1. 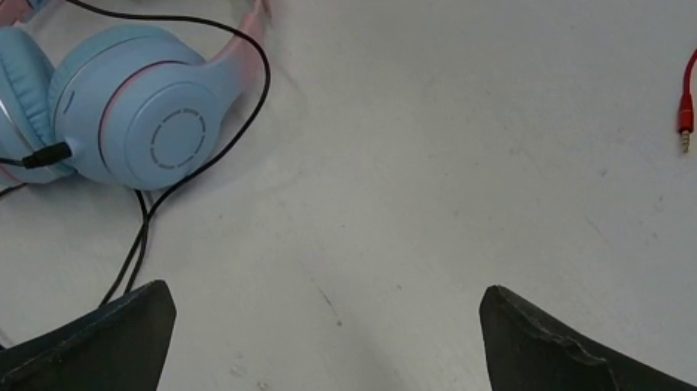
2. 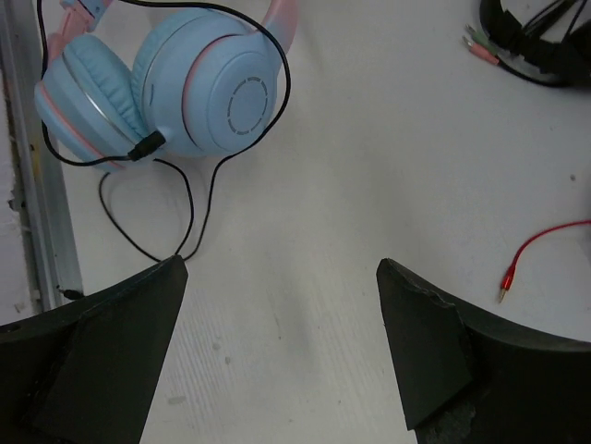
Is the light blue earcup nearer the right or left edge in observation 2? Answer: left
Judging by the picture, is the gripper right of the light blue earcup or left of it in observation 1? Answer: right
